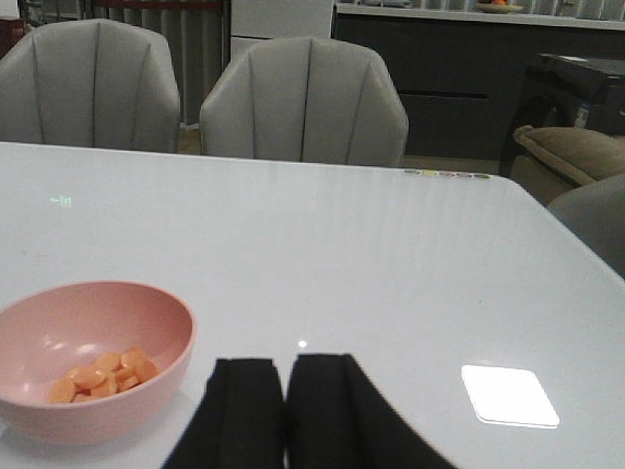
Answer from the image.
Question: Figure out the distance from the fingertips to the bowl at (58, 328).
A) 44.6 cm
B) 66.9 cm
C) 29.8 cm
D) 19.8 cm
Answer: C)

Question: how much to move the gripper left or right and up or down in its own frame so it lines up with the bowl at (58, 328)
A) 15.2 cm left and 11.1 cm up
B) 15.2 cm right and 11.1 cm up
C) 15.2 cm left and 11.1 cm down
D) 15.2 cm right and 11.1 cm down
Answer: C)

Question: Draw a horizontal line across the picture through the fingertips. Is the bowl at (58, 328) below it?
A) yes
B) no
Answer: B)

